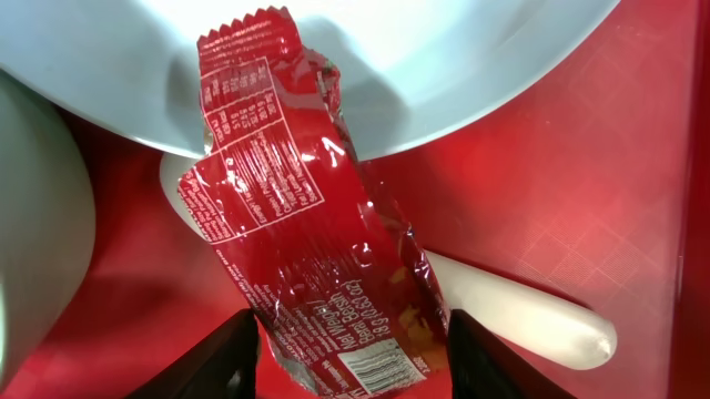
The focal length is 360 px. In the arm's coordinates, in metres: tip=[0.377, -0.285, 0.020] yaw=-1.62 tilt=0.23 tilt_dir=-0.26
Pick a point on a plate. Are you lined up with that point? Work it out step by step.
Plate: at (437, 59)
Going straight down, the gripper lands at: (351, 328)
Gap right in the image ≈ 0.024 m
Gap up in the image ≈ 0.070 m
Image right, in the arm's axes = (cos(yaw), sin(yaw)) = (cos(-1.62), sin(-1.62)) = (-0.049, -0.999)
Image up, in the arm's axes = (-sin(yaw), cos(yaw)) = (0.999, -0.049)
Move = gap right × image right + gap up × image up = 0.024 × (-0.049, -0.999) + 0.070 × (0.999, -0.049) = (0.069, -0.027) m
Goal = tip + move = (0.377, -0.285) + (0.069, -0.027) = (0.446, -0.312) m
Distance to move = √(0.069² + (-0.027)²) = 0.074 m
Lined up (within 0.02 m)? 0.074 ≥ 0.02, so no
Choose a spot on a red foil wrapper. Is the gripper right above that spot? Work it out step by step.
Red foil wrapper: at (306, 231)
Going straight down, the gripper lands at: (351, 328)
Gap right in the image ≈ -0.011 m
Gap up in the image ≈ 0.032 m
Image right, in the arm's axes = (cos(yaw), sin(yaw)) = (cos(-1.62), sin(-1.62)) = (-0.049, -0.999)
Image up, in the arm's axes = (-sin(yaw), cos(yaw)) = (0.999, -0.049)
Move = gap right × image right + gap up × image up = -0.011 × (-0.049, -0.999) + 0.032 × (0.999, -0.049) = (0.033, 0.009) m
Goal = tip + move = (0.377, -0.285) + (0.033, 0.009) = (0.410, -0.276) m
Distance to move = √(0.033² + 0.009²) = 0.034 m
Lined up (within 0.02 m)? 0.034 ≥ 0.02, so no
